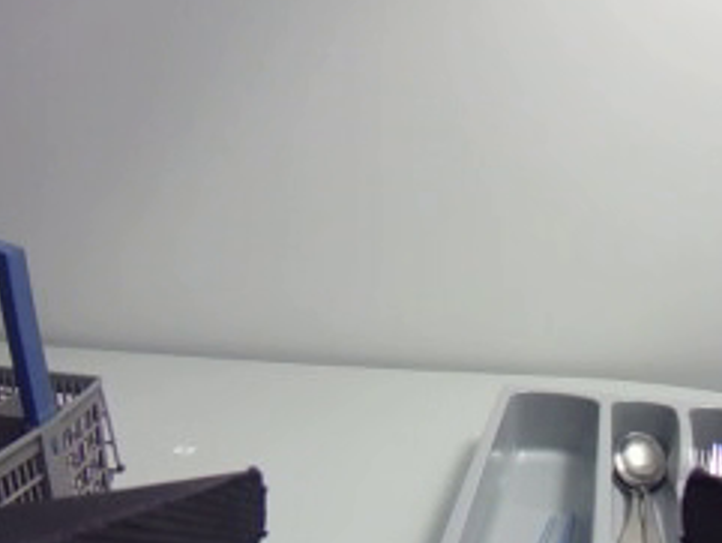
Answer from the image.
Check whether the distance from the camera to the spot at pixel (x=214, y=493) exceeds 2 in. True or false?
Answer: true
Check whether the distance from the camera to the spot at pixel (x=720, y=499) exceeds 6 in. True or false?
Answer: false
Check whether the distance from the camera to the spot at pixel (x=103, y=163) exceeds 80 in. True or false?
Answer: false
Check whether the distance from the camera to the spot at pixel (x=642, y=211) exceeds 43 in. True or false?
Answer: false
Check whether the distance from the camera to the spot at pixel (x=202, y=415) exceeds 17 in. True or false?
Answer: true
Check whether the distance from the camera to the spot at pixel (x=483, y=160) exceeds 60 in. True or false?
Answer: false
